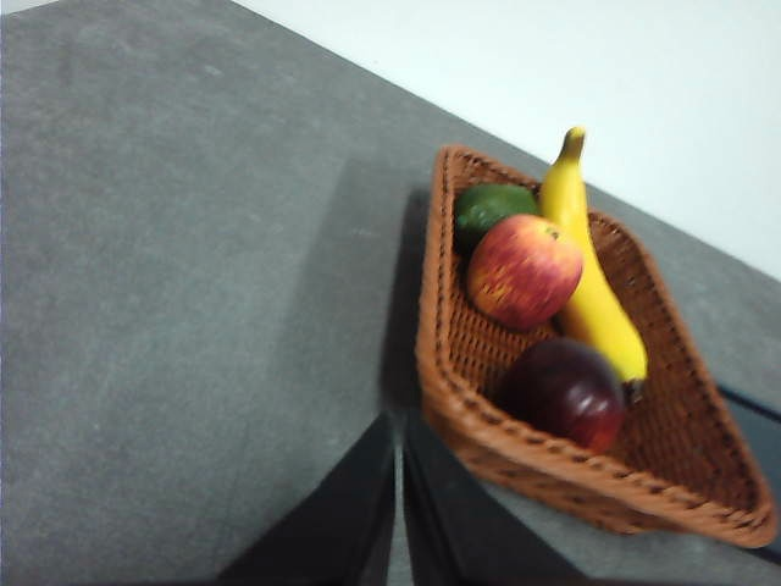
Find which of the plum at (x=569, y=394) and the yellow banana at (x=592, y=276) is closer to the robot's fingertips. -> plum
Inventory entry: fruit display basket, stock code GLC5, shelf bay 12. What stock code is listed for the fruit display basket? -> GLC5
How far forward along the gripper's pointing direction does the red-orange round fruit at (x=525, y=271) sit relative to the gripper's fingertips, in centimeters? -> 21.9
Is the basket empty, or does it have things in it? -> The basket has things in it.
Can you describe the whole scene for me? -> A brown woven basket sits on a dark grey surface, holding a yellow banana, a red and yellow fruit, a dark purple fruit and a green one. The background beyond the surface is pale, and dark gripper parts show at the bottom edge.
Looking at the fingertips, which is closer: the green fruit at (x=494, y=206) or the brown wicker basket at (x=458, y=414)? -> brown wicker basket
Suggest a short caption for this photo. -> Fruit in a woven basket
